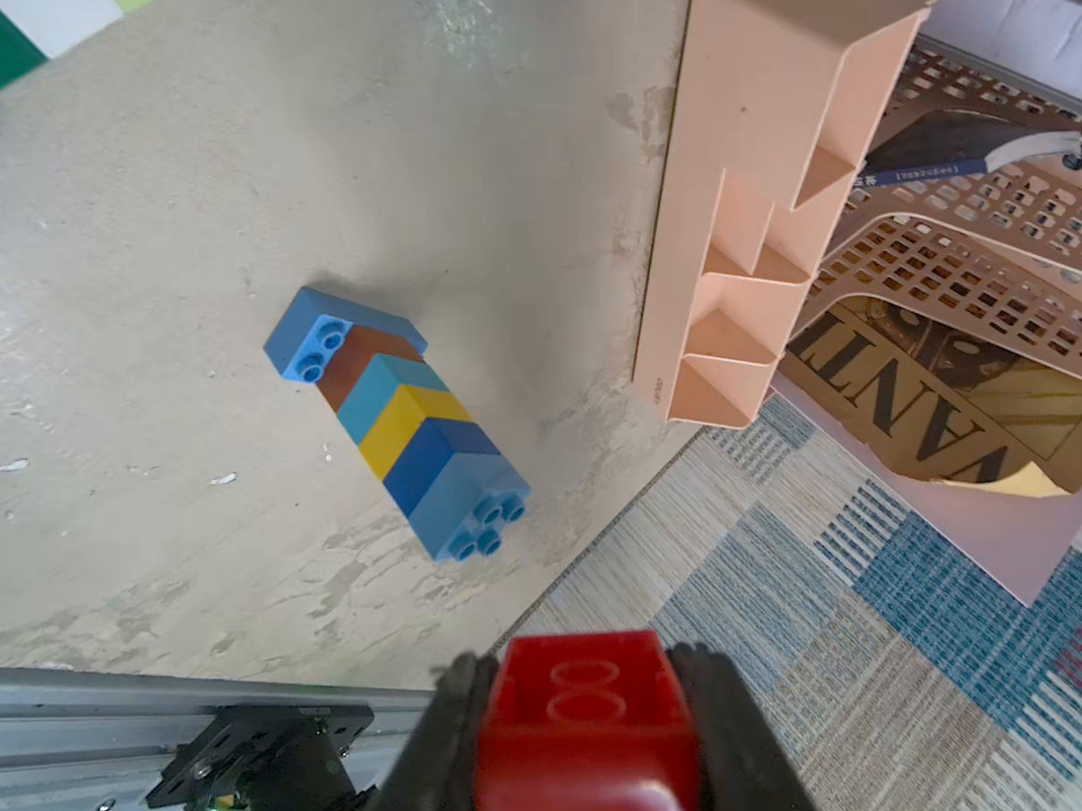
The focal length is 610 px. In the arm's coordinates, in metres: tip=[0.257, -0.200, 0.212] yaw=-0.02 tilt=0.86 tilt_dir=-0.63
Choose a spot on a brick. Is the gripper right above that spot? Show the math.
Brick: at (584, 742)
Spot straight below the gripper: (585, 667)
Gap right in the picture ≈ -0.007 m
Gap up in the picture ≈ 0.015 m, after correcting for the viewing angle (in raw pixels, the point is below the landing spot)
Picture right, in the arm's axes = (cos(yaw), sin(yaw)) = (cos(-0.02), sin(-0.02)) = (1.000, -0.020)
Picture up, in the arm's axes = (-sin(yaw), cos(yaw)) = (0.020, 1.000)
Move = gap right × picture right + gap up × picture up = -0.007 × (1.000, -0.020) + 0.015 × (0.020, 1.000) = (-0.007, 0.015) m
Goal = tip + move = (0.257, -0.200) + (-0.007, 0.015) = (0.250, -0.185) m
Length of the move = √((-0.007)² + 0.015²) = 0.017 m
Lined up (within 0.02 m)? 0.017 < 0.02, so yes
